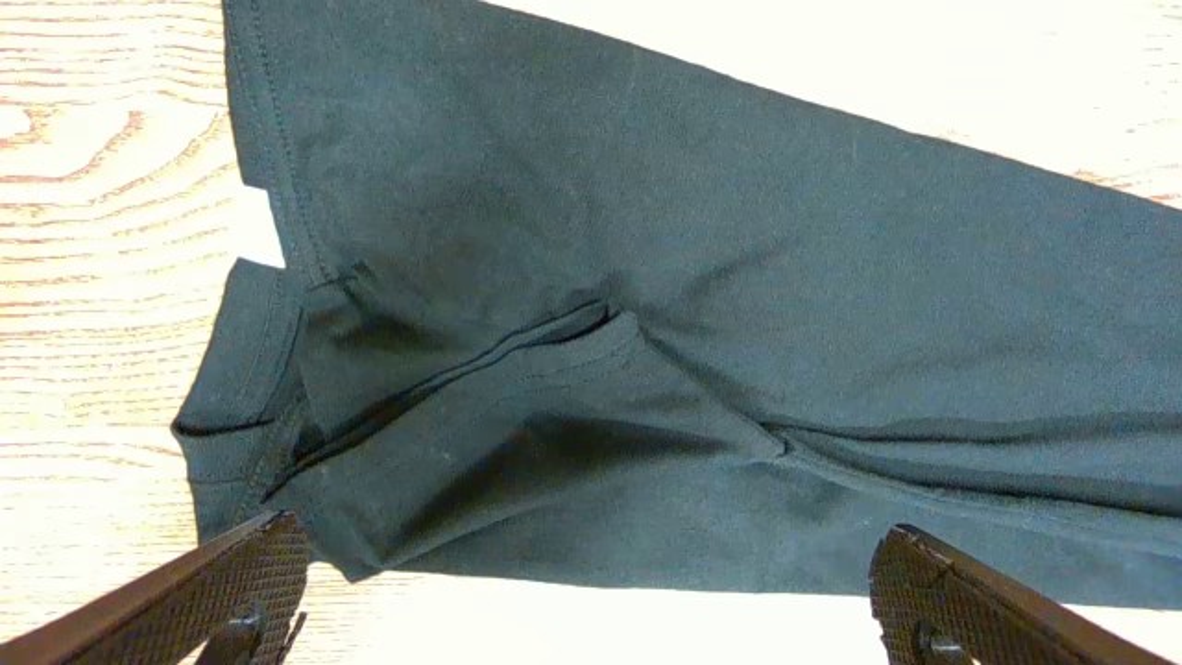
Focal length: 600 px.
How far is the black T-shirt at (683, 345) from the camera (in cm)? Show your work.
Physical size ≈ 21.6 cm
Edge pixels: (676, 586), (693, 67)
Apparent size = √((693 - 676)² + (586 - 67)²) = 519 px
Depth = focal length · physical size / apparent size = 600 · 21.6 / 519 = 25.0 cm
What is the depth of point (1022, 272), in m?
0.249
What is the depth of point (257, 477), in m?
0.247
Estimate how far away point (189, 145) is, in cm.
22.3
